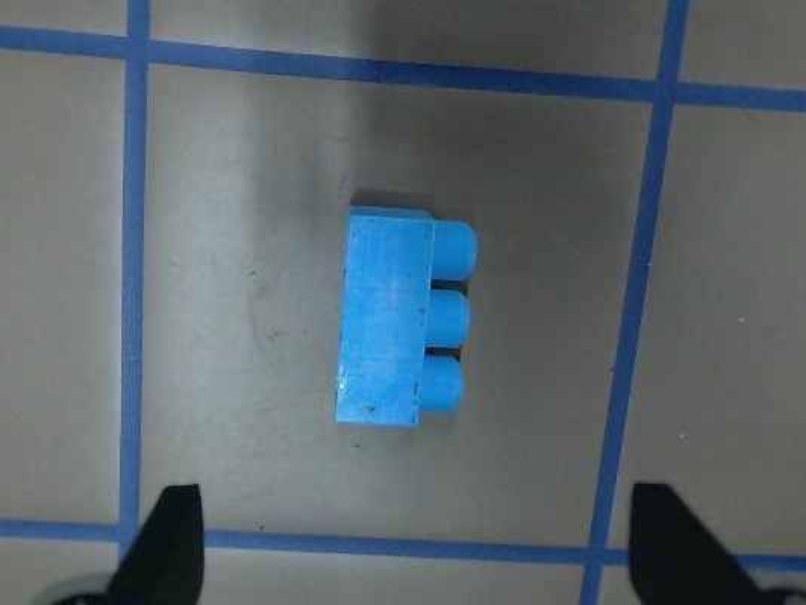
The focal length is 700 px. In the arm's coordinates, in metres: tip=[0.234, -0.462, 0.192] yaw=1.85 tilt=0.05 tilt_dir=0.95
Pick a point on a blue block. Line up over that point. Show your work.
Blue block: pixel (400, 334)
Where the gripper would land: (385, 322)
Offset right in the picture ≈ 0.007 m
Offset up in the picture ≈ -0.005 m
Picture right, in the arm's axes = (cos(yaw), sin(yaw)) = (cos(1.85), sin(1.85)) = (-0.276, 0.961)
Picture up, in the arm's axes = (-sin(yaw), cos(yaw)) = (-0.961, -0.276)
Move = offset right × picture right + offset up × picture up = 0.007 × (-0.276, 0.961) + (-0.005) × (-0.961, -0.276) = (0.003, 0.008) m
Goal = tip + move = (0.234, -0.462) + (0.003, 0.008) = (0.237, -0.454) m
Distance to move = √(0.003² + 0.008²) = 0.009 m
Already lined up (within 0.02 m)? 0.009 < 0.02, so yes
